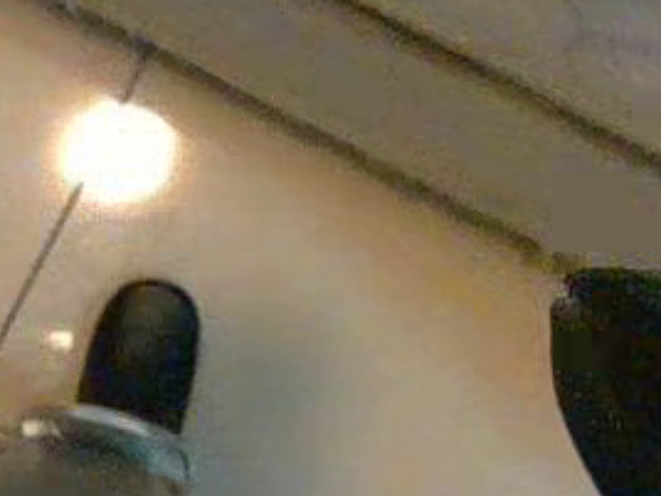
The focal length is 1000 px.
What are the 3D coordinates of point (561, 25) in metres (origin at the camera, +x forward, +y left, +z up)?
(0.270, -0.058, 0.057)

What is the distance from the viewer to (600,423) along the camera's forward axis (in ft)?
0.337

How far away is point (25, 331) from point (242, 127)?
18.7cm

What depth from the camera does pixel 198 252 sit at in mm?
620

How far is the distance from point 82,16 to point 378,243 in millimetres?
231

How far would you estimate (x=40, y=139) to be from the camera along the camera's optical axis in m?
0.600

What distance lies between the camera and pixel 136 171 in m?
0.612

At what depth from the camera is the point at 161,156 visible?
2.012ft

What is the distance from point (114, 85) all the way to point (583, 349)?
536 millimetres

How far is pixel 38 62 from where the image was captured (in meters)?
0.598

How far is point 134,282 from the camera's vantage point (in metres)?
0.617

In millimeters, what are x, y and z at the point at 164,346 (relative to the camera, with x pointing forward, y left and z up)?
(611, 103, -60)

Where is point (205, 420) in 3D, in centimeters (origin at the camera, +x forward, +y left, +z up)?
(63.5, 8.0, -10.9)

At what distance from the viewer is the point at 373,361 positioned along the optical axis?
2.088ft

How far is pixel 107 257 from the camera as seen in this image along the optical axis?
612 millimetres
